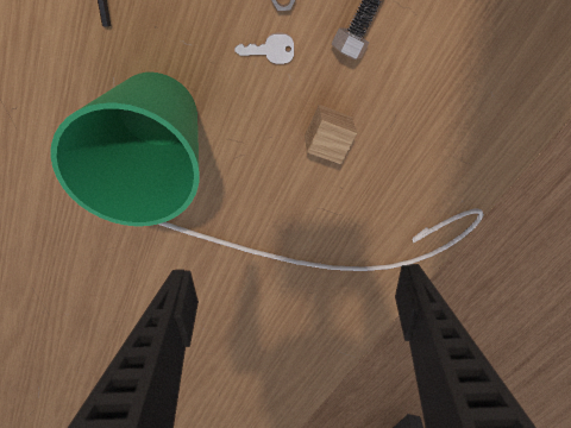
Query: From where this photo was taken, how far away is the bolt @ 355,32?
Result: roughly 270 mm
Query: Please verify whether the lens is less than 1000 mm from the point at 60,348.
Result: yes
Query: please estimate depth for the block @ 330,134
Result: roughly 294 mm
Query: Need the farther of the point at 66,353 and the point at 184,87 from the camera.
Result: the point at 66,353
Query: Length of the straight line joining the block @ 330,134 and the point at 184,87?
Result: roughly 102 mm
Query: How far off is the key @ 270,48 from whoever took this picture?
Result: roughly 284 mm
